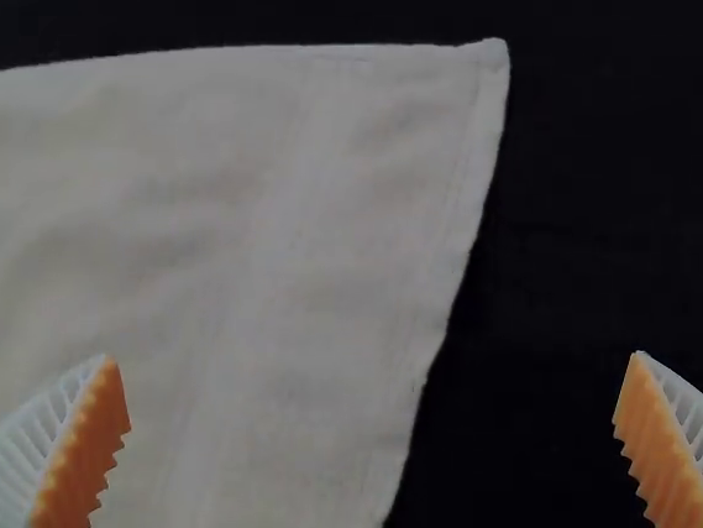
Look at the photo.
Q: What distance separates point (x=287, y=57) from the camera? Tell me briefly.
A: Point (x=287, y=57) sits about 31.8 cm away.
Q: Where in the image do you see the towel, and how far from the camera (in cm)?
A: (x=319, y=267), 25.8 cm
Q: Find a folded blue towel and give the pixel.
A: The camera can't see the folded blue towel from here.
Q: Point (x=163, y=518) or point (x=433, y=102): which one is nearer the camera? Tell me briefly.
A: Point (x=163, y=518) is nearer.
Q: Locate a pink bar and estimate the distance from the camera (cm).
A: This photo doesn't show any pink bar.
